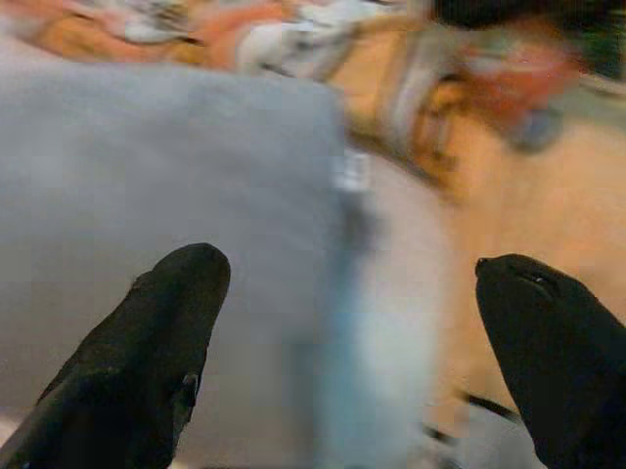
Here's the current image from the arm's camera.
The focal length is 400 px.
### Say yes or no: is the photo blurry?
Yes, it's blurry.

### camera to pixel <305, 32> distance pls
roughly 39.7 centimetres

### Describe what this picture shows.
A blurry close-up shows two gripper fingers in front of a large grey surface, with a jumble of orange and white items behind it and a tan surface to the right.

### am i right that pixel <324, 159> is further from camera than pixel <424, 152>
no

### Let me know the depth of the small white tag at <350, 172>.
roughly 26.1 centimetres

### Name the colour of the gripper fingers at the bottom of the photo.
The gripper fingers are black.

